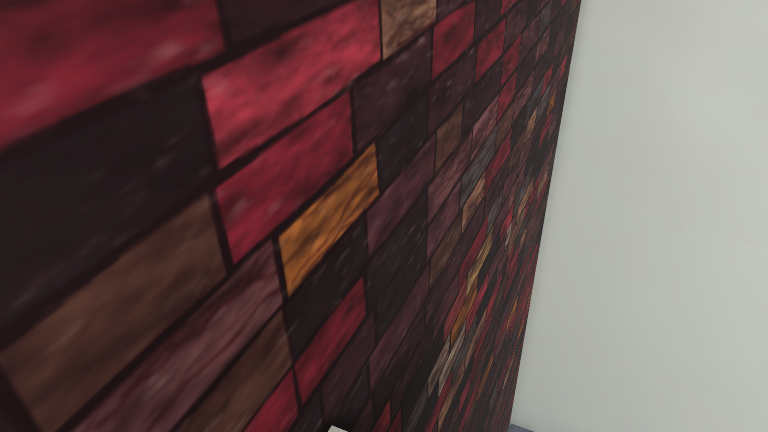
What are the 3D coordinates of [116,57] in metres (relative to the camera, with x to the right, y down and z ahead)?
(-0.056, -0.033, 0.113)

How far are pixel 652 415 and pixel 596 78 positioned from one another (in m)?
0.794

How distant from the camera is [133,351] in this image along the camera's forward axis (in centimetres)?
13.5

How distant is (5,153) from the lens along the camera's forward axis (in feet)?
0.316

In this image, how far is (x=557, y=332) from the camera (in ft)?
3.968

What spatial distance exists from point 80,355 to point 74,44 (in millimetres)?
67

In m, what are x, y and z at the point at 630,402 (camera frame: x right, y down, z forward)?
(0.560, 0.424, 1.226)

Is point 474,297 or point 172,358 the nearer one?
point 172,358

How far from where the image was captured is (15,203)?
0.327ft

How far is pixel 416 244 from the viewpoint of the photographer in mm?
332

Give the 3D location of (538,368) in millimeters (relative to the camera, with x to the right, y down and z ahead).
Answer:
(370, 365, 1293)

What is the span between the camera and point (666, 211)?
0.959 m

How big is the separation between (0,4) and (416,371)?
35.6cm

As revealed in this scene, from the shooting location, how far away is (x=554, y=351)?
4.078 feet

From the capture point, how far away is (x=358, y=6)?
0.201 metres

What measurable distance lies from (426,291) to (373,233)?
127mm

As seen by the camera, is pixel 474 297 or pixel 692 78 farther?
pixel 692 78

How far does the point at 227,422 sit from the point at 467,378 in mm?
484

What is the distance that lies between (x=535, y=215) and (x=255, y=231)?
795 mm

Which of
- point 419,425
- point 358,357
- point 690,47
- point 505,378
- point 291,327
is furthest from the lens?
point 505,378

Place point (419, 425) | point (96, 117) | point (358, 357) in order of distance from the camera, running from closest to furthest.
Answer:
point (96, 117) < point (358, 357) < point (419, 425)

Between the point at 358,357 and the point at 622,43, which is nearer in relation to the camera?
the point at 358,357

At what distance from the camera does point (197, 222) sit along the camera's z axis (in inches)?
5.76
